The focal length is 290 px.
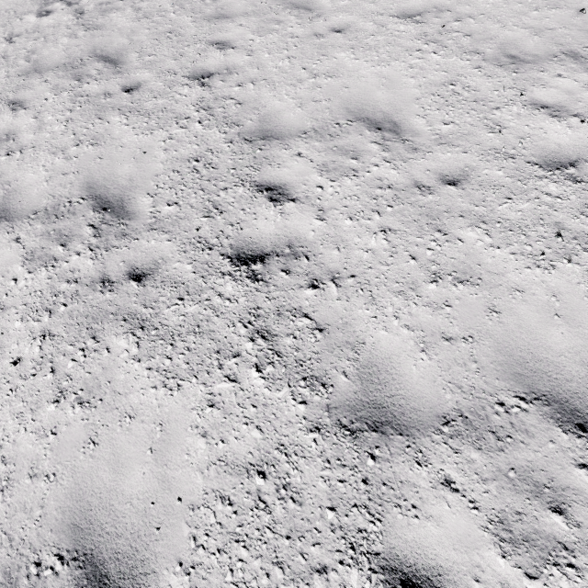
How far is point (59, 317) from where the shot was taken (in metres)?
3.43

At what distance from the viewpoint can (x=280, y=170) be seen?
4156 mm

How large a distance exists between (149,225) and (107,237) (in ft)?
1.83

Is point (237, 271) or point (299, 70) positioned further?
point (299, 70)

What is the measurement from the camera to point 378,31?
17.9 ft

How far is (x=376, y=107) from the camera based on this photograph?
179 inches

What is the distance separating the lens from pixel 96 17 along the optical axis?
6.96 meters

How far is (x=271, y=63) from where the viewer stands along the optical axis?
5.37 meters

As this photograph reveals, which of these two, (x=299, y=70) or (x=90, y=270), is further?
(x=299, y=70)

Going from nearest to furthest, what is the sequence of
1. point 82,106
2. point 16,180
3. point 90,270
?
point 90,270, point 16,180, point 82,106

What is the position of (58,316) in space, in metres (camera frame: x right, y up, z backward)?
(-2.75, -0.26, -3.43)

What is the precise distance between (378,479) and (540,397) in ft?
5.33

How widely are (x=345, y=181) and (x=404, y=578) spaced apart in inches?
159

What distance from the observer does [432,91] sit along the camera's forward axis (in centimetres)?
457

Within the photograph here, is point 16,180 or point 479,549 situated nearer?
point 479,549

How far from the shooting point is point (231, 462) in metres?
2.60

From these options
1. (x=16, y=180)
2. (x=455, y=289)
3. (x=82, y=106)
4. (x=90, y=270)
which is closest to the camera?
(x=455, y=289)

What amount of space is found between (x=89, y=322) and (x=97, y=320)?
0.10 metres

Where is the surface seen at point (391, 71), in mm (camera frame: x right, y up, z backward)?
(1628, 3706, -4891)

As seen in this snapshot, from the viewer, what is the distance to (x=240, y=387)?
113 inches

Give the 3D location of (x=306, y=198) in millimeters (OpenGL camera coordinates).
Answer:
(164, 1256, -3883)

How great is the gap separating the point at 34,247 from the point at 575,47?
28.3 feet

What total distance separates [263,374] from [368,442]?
1138 mm
